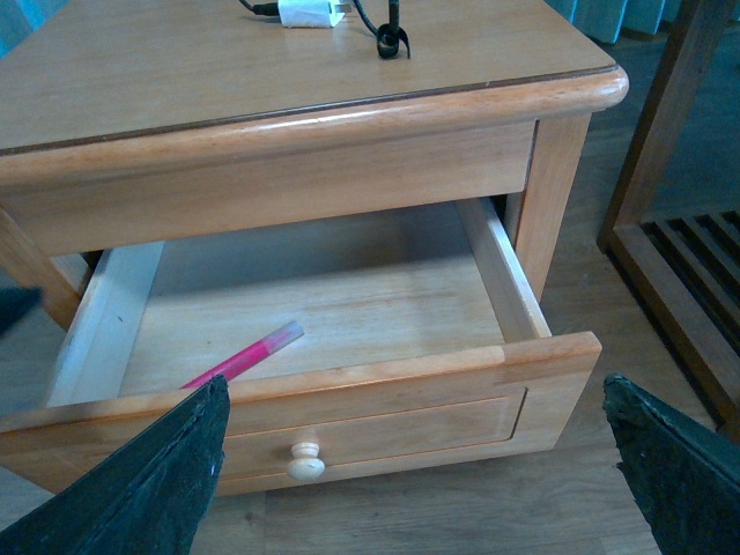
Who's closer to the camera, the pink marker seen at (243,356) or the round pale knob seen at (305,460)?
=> The round pale knob.
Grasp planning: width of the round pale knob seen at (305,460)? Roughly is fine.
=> 2 cm.
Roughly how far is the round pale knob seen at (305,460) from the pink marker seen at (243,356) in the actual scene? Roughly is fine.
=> 13 cm.
